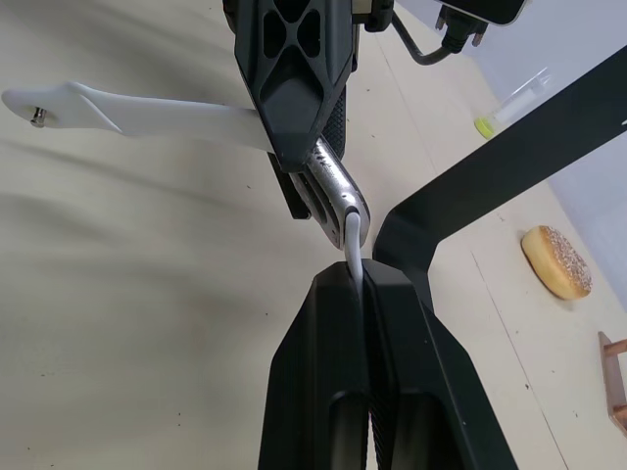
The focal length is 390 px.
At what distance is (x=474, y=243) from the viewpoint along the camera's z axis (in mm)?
367

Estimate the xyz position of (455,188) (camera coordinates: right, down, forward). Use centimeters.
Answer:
(8.9, -2.8, 24.1)

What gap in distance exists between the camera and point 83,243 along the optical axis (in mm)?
147

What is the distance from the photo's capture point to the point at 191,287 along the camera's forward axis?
0.165 meters

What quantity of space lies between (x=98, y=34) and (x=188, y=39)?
6.1 cm

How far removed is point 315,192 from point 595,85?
0.548 feet

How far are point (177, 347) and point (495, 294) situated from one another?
0.286 m

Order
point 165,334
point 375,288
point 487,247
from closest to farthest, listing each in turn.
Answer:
point 375,288, point 165,334, point 487,247

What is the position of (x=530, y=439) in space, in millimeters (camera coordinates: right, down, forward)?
(149, 142, 260)

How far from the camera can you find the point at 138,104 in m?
0.103

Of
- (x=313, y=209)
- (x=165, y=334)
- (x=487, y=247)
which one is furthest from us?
(x=487, y=247)

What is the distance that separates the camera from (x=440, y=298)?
0.932 feet

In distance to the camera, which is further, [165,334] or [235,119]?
[165,334]

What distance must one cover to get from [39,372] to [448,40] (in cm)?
19.6

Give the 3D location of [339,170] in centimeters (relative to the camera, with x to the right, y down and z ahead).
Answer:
(0.6, -1.4, 8.8)

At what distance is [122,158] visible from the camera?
17.7 cm

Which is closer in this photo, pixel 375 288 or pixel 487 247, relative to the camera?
pixel 375 288

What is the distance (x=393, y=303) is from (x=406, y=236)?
20.7cm

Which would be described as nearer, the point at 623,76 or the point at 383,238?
the point at 623,76

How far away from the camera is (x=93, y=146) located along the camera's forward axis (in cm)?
17.1

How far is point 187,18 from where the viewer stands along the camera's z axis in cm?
26.6

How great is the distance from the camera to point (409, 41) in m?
0.236

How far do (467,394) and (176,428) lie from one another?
0.112m
